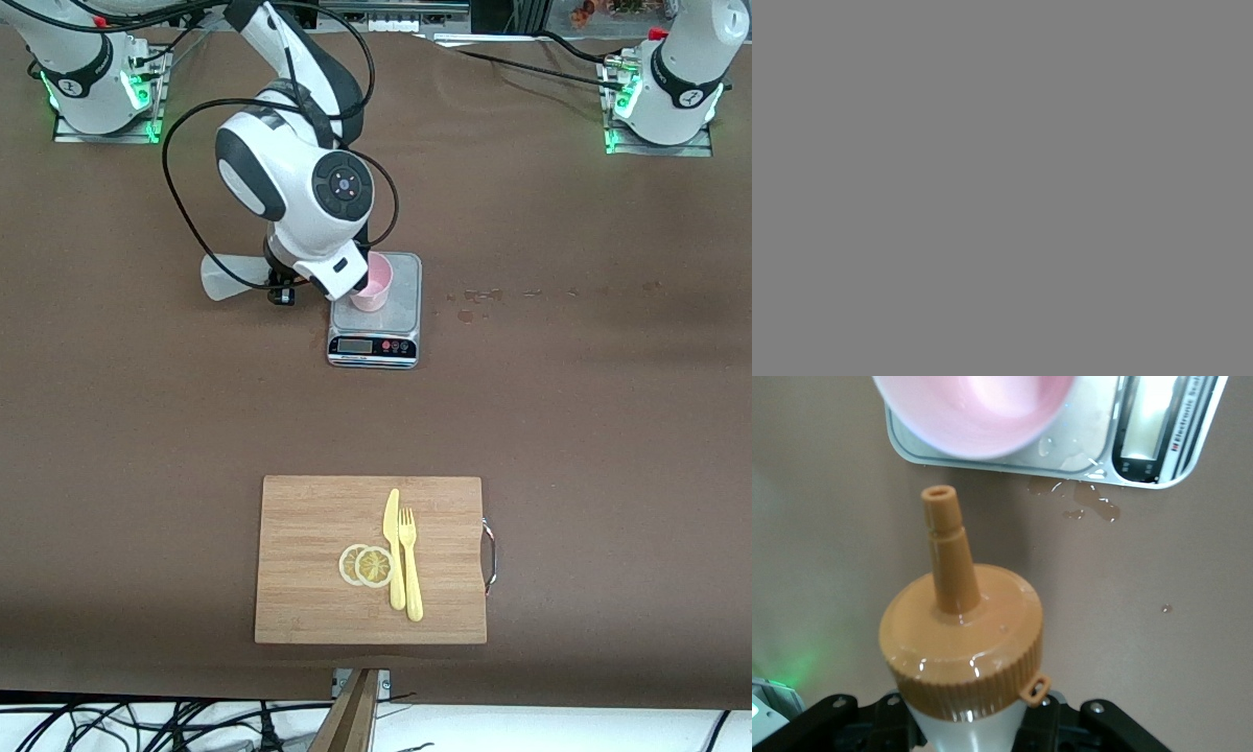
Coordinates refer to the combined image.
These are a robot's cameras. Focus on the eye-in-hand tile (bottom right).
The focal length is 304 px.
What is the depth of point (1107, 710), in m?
0.11
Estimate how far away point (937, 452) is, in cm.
20.4
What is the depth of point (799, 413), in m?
0.25
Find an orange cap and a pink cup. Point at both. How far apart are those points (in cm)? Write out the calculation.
Orange cap: at (962, 642), depth: about 8.6 cm
Pink cup: at (979, 411), depth: about 17.3 cm
Difference across the image: about 11.0 cm
Depth difference = 17.3 - 8.6 = 8.7 cm
Total distance = sqrt(difference across the image^2 + depth difference^2) = sqrt(11.0^2 + 8.7^2) = 14.0 cm
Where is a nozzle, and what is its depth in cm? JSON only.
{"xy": [944, 529], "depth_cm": 7.8}
